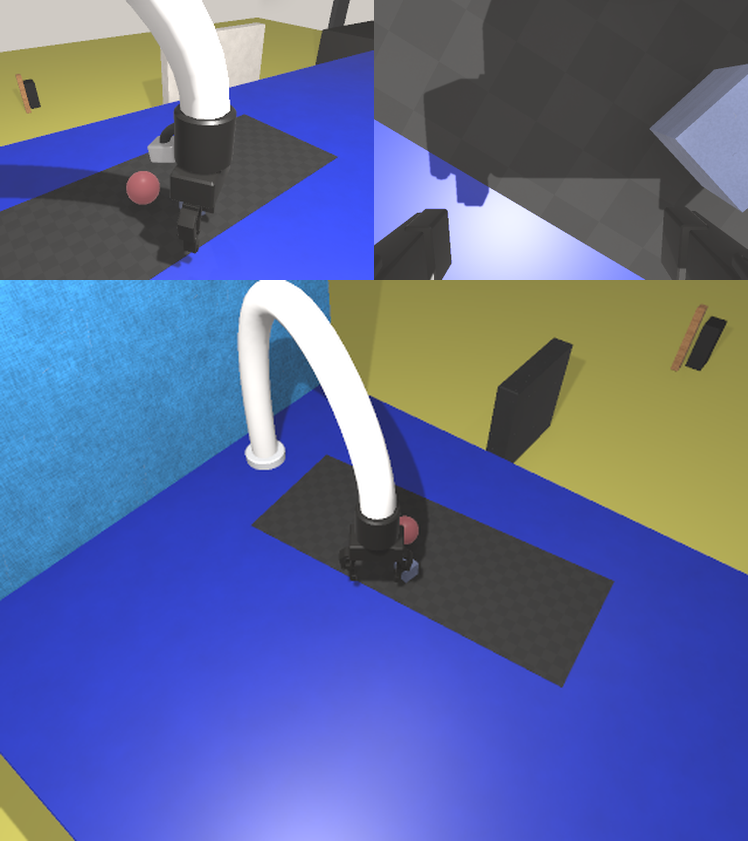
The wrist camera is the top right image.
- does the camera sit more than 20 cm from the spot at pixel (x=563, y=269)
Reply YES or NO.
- NO
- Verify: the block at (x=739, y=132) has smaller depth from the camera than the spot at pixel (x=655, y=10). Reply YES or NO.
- YES
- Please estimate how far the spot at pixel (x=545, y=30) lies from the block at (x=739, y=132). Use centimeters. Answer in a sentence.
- The actual distance between the spot at pixel (x=545, y=30) and the block at (x=739, y=132) is close to 7.6 cm.
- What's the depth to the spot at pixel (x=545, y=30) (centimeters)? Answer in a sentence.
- Looking through the camera, the spot at pixel (x=545, y=30) is about 13.4 cm away.
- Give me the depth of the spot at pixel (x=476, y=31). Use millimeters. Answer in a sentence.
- The z-distance from the camera to the spot at pixel (x=476, y=31) is 134 mm.
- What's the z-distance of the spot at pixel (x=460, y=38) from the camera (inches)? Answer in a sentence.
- In this image, the depth of the spot at pixel (x=460, y=38) is roughly 5.3 in.
